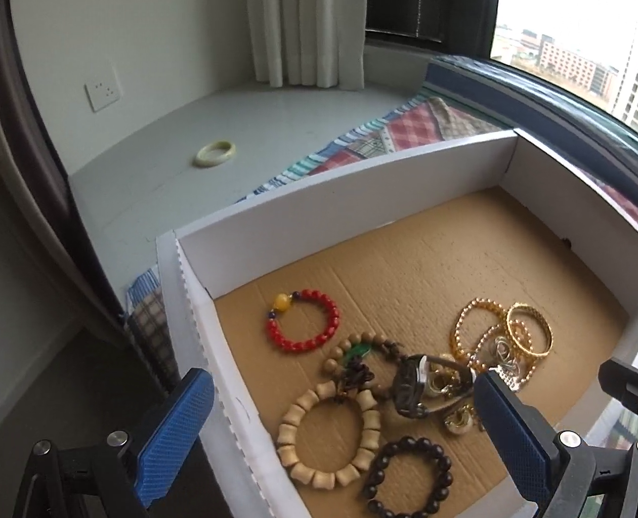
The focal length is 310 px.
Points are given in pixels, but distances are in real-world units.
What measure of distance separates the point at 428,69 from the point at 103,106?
2.688 ft

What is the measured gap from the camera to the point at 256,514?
0.110m

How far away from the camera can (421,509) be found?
17.2cm

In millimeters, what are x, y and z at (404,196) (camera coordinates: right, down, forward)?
(98, -74, 350)

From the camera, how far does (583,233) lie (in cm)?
30.9

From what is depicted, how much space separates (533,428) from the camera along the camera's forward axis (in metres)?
0.061

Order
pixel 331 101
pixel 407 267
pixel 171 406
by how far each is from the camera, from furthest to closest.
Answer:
pixel 331 101 > pixel 407 267 > pixel 171 406

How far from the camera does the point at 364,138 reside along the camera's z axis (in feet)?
1.661

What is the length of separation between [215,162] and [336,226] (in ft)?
0.991

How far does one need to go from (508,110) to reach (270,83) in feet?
2.029

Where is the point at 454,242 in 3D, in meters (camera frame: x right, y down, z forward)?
(0.161, -0.022, 0.350)

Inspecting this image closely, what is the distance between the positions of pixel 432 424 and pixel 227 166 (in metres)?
0.484

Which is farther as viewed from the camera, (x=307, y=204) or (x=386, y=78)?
(x=386, y=78)

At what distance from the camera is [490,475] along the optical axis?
180 mm

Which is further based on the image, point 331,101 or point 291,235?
point 331,101

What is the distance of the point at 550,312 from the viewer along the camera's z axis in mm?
276

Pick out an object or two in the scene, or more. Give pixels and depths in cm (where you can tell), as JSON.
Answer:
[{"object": "pale wooden bead bracelet", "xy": [327, 438]}, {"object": "red bead bracelet", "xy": [304, 322]}, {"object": "dark bead bracelet", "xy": [407, 481]}, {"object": "gold bangle", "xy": [528, 329]}, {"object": "pale jade bangle", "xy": [215, 154]}, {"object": "watch", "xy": [415, 388], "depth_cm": 20.8}]

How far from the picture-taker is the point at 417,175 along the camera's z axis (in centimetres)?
33.3
